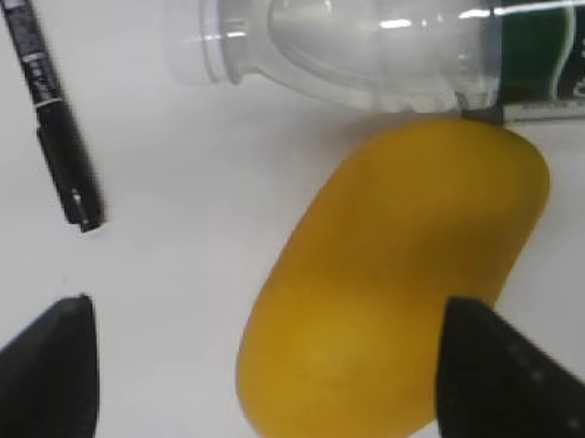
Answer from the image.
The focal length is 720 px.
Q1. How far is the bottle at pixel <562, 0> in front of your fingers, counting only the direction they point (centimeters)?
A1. 8.2cm.

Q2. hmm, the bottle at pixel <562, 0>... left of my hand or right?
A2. Right.

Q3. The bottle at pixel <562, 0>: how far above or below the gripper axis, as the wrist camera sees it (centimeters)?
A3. Up 4.8cm.

